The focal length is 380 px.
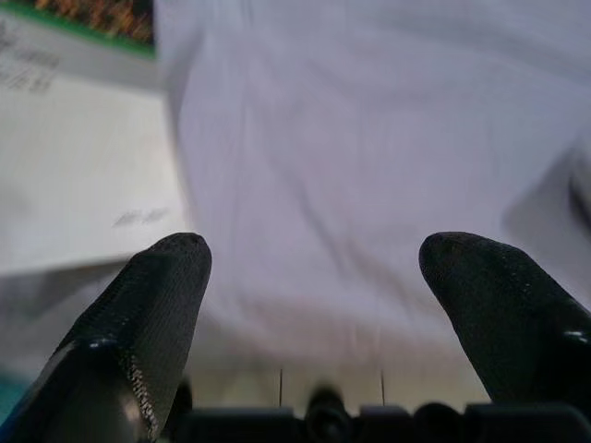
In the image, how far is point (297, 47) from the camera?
1.188 feet

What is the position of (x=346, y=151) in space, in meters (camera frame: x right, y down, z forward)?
(0.043, -0.057, 0.318)

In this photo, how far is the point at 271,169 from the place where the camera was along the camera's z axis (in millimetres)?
316

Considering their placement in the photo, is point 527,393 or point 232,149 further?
point 232,149

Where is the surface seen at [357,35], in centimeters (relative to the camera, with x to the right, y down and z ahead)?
(6.1, -18.0, 36.5)

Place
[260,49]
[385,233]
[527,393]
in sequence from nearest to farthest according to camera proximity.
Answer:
[527,393] < [385,233] < [260,49]

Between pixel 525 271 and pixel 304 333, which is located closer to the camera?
pixel 525 271

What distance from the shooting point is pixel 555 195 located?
292mm

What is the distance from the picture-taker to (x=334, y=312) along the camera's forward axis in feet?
0.988

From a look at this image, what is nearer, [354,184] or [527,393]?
[527,393]

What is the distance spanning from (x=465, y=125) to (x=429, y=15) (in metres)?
0.131

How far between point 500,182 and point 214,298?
24.8 centimetres

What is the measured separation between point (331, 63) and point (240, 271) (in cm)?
21.2

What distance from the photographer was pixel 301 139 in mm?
324

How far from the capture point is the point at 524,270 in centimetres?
7.3

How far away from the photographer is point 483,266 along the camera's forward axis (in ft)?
0.253

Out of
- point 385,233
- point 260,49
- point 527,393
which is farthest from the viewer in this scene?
point 260,49

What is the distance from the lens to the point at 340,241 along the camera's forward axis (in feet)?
0.975

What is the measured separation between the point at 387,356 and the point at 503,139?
0.689 ft

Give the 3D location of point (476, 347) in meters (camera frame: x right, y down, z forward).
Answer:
(0.039, 0.028, 0.081)

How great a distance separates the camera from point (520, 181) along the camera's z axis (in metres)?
0.300

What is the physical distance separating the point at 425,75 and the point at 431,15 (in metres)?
0.077

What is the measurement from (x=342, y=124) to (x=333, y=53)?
8.2 centimetres
